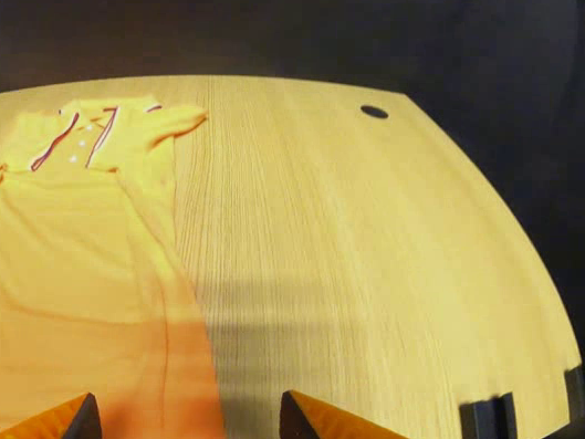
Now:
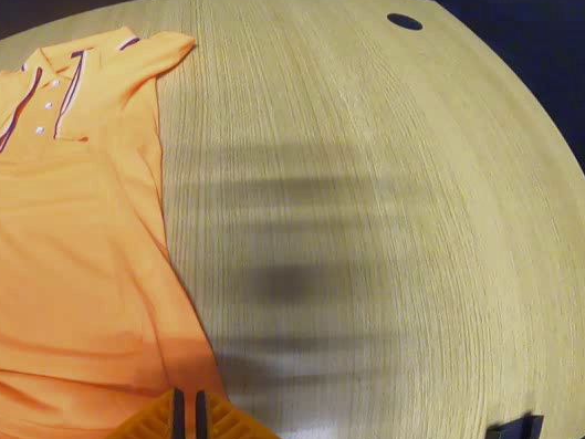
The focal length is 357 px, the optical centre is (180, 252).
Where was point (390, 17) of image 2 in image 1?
[363, 108]
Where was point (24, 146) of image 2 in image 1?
[57, 169]
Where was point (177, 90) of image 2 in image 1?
[190, 146]
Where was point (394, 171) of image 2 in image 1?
[355, 215]
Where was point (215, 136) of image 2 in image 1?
[218, 182]
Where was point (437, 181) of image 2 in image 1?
[390, 224]
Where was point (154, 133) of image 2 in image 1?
[170, 173]
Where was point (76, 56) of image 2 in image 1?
[109, 111]
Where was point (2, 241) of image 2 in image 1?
[26, 233]
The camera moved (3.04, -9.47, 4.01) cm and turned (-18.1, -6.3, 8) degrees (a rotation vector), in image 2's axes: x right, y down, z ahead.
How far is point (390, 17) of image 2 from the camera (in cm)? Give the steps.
Match in image 1: (363, 108)
Lens distortion: too large to triangulate
Depth: about 34.0 cm
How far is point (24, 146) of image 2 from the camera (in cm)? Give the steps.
Match in image 1: (57, 169)
Lens distortion: too large to triangulate
Depth: about 32.7 cm
